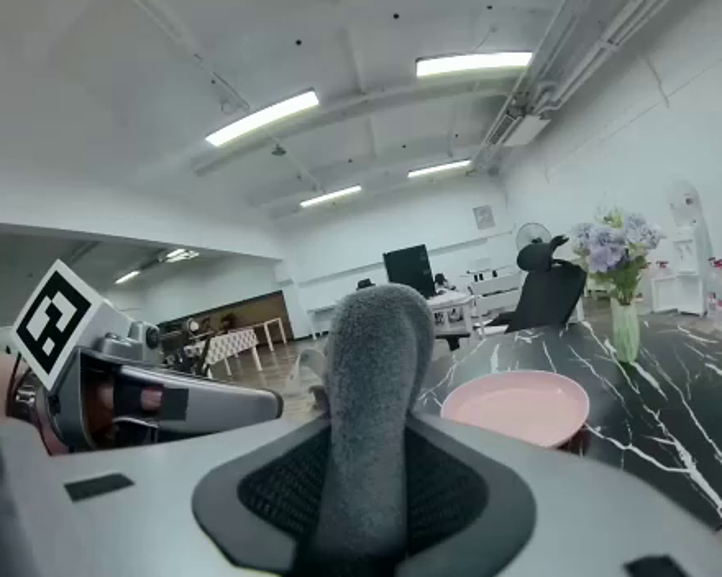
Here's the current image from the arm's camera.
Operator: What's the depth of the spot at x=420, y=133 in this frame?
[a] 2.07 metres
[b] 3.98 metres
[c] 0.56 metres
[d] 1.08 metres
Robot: b
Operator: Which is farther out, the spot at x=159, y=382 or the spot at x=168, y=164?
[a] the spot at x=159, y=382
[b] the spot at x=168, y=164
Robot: b
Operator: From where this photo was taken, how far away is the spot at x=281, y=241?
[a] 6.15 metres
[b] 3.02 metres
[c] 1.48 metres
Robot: a
